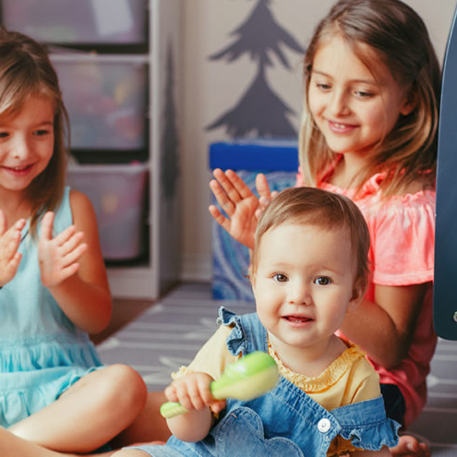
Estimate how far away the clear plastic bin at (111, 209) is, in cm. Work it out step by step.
Opposite edges: (107, 165), (107, 261)
True span ≈ 28.5 cm
Apparent span = 261 − 165 = 96 px
Focal length ≈ 860 px
Distance from the camera = focal length × true span / apparent span = 860 × 28.5 / 96 = 255.3 cm
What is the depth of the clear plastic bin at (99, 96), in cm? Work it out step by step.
Opposite edges: (53, 65), (148, 65)
True span ≈ 28.0 cm
Apparent span = 148 − 53 = 95 px
Distance from the camera = focal length × true span / apparent span = 860 × 28.0 / 95 = 253.5 cm
